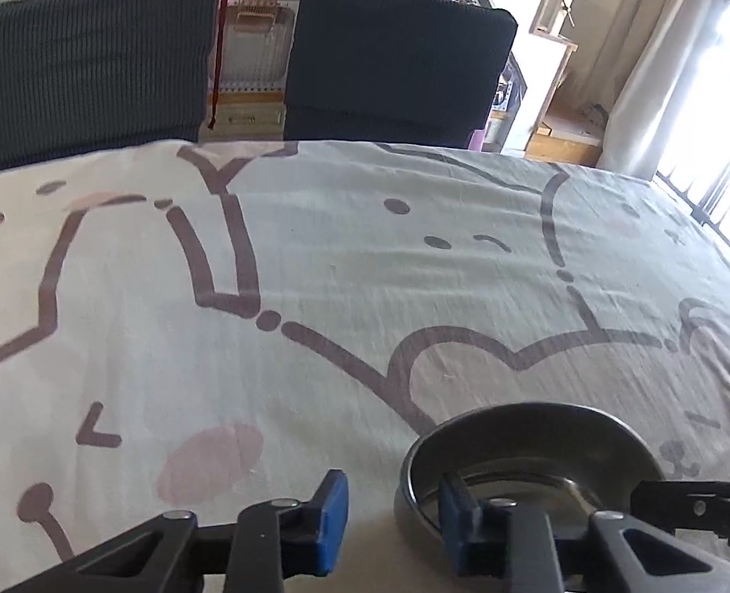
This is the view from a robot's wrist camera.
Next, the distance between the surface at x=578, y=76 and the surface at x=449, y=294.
roughly 287.9 centimetres
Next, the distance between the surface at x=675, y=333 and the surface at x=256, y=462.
roughly 31.3 centimetres
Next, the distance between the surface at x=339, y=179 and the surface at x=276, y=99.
roughly 161.1 centimetres
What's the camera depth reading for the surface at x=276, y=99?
roughly 178.3 centimetres
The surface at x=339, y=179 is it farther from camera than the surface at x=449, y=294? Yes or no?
yes
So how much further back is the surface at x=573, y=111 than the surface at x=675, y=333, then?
roughly 227.2 centimetres
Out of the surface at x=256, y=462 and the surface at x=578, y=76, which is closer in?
the surface at x=256, y=462
